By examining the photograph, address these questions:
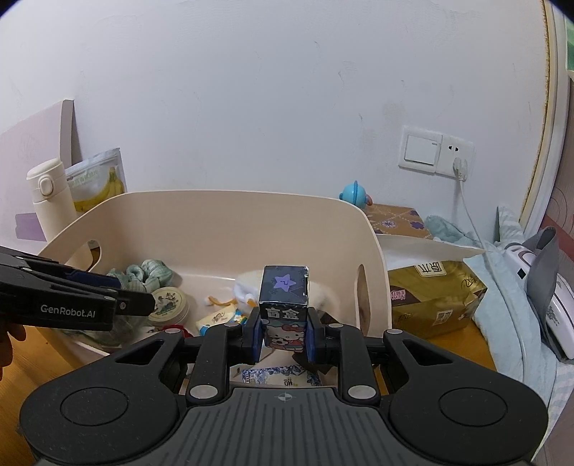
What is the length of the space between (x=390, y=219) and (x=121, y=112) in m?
0.634

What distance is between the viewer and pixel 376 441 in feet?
0.134

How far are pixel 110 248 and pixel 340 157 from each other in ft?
1.420

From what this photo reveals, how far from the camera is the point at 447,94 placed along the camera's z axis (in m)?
0.388

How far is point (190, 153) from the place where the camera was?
0.525m

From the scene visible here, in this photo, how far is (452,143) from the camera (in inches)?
17.36

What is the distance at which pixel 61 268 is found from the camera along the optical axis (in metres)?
0.170

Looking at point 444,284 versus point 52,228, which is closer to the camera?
point 444,284

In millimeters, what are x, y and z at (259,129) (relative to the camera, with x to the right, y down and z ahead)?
(-46, -241, 487)

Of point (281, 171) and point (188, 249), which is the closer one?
point (188, 249)

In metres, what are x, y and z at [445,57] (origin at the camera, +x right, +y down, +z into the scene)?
(0.315, -0.379, 0.345)

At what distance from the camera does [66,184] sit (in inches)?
11.04

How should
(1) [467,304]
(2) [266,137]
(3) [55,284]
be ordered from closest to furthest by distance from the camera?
(3) [55,284]
(1) [467,304]
(2) [266,137]

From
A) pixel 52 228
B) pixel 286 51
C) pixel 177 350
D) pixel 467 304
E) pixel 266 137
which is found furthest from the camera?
pixel 266 137

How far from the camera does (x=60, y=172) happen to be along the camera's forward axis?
26.0 cm

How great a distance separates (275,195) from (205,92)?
0.349m

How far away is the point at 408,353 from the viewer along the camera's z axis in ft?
0.239

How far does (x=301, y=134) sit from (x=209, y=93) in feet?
0.663

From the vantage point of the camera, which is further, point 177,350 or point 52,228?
point 52,228

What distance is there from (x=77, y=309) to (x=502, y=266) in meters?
0.502

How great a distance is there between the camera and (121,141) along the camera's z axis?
0.515m

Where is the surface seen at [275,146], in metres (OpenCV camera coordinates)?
(-0.015, -0.210, 0.503)

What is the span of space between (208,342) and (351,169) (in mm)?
500
